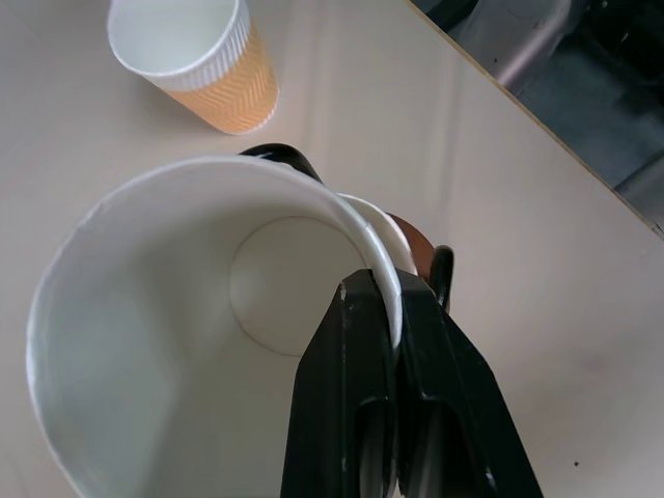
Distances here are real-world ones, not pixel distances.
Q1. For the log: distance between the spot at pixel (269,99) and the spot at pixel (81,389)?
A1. 0.213 metres

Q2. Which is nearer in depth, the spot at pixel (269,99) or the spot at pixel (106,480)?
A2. the spot at pixel (106,480)

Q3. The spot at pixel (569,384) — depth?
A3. 0.216 metres

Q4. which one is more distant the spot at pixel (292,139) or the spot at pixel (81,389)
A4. the spot at pixel (292,139)

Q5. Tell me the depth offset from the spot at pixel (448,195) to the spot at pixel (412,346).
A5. -0.177 metres

